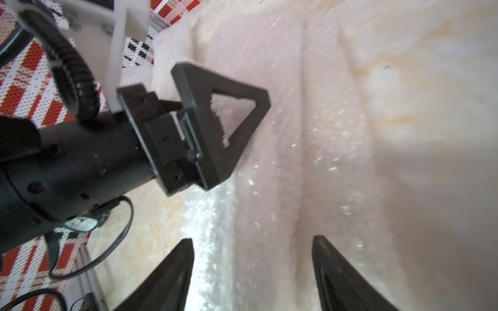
whats the distance gripper tips -> the bubble wrap at (172,43)
Use centimeters.
Answer: 41.8 centimetres.
